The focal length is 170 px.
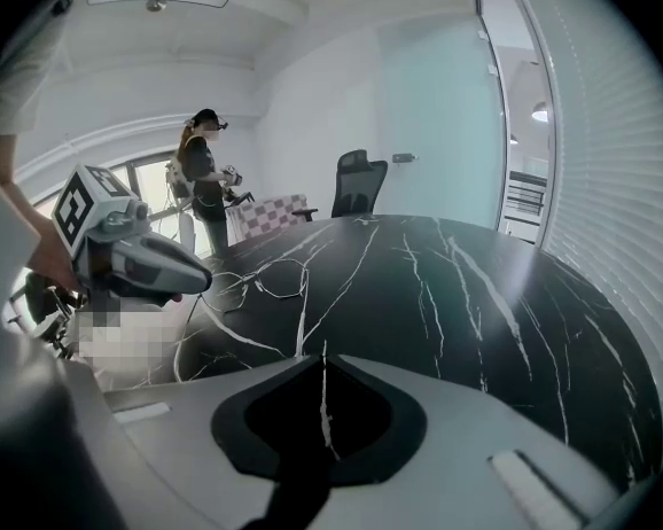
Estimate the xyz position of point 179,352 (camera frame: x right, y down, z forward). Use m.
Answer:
(-0.155, 0.089, 0.130)

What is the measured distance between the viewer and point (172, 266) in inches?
5.18

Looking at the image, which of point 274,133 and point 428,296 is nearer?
point 428,296

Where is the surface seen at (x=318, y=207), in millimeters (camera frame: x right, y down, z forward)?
(-167, -742, 2151)

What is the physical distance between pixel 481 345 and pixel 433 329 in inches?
1.72

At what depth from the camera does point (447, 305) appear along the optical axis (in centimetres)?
15.7

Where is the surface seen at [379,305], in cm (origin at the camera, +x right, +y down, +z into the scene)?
(5.0, 4.2, 17.4)

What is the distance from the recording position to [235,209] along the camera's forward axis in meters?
1.195

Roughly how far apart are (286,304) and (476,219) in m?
1.648

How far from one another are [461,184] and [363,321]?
158.8 cm

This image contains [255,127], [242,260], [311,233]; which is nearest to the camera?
[242,260]

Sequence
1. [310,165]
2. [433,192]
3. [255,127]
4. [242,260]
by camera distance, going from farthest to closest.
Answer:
1. [255,127]
2. [310,165]
3. [433,192]
4. [242,260]

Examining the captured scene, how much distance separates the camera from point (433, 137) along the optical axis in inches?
43.92

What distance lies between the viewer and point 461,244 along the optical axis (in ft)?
0.945

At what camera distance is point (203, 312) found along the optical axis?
189mm

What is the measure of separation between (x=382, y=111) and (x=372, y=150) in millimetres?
379

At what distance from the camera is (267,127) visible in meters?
2.141

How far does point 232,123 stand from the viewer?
2.058 metres

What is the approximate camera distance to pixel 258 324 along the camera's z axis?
16.6 cm

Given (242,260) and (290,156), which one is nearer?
(242,260)

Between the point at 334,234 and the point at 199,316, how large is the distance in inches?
12.72

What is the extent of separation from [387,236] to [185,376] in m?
0.390

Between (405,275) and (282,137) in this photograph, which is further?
(282,137)
